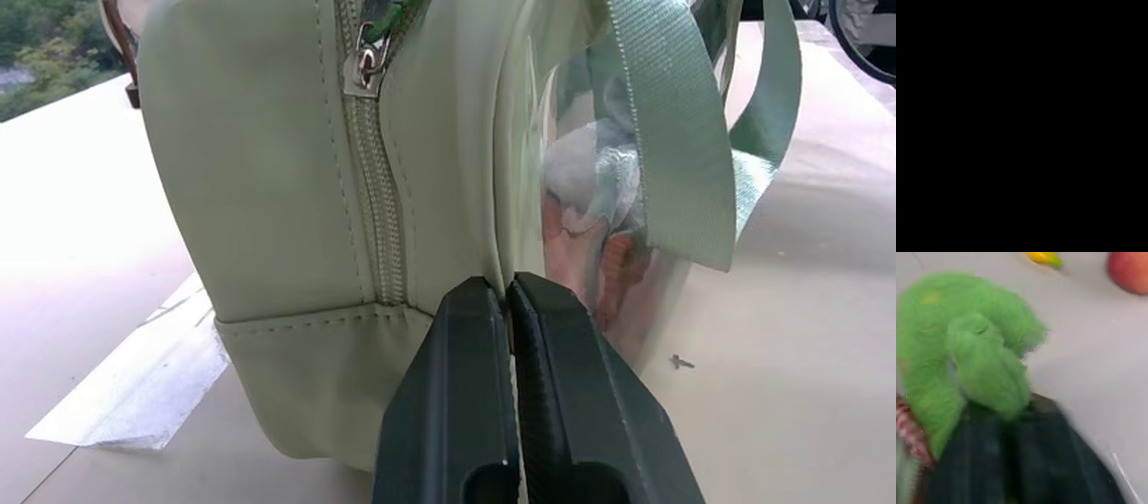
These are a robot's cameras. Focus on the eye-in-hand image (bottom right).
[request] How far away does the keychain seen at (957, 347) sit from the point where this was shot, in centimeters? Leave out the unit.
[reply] 8.6
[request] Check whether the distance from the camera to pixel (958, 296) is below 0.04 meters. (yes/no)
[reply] No
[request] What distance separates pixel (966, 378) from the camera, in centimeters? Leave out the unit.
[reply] 8.4
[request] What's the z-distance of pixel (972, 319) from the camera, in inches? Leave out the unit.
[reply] 3.5
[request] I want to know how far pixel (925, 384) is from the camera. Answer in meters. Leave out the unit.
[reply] 0.102
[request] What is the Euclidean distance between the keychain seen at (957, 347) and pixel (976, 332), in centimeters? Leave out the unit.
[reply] 0.6
